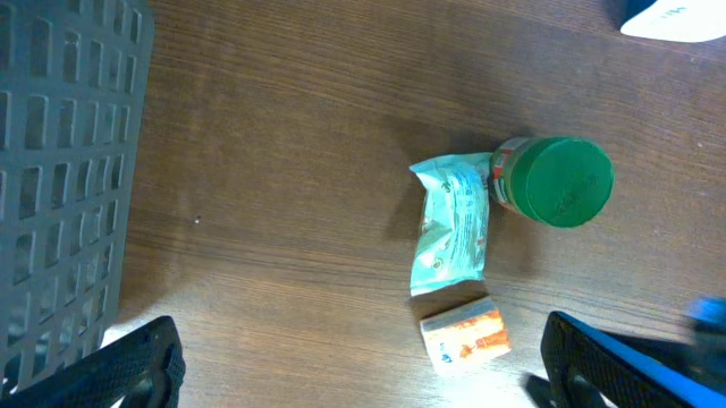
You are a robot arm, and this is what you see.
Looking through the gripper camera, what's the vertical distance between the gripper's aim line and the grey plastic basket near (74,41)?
Up: 0.064 m
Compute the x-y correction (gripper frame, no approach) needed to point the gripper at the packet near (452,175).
Right: 0.071 m; down: 0.037 m
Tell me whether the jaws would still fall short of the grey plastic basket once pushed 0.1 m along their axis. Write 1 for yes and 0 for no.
1
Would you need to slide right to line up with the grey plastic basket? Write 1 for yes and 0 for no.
0
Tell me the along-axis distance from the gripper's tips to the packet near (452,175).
Approx. 0.207 m
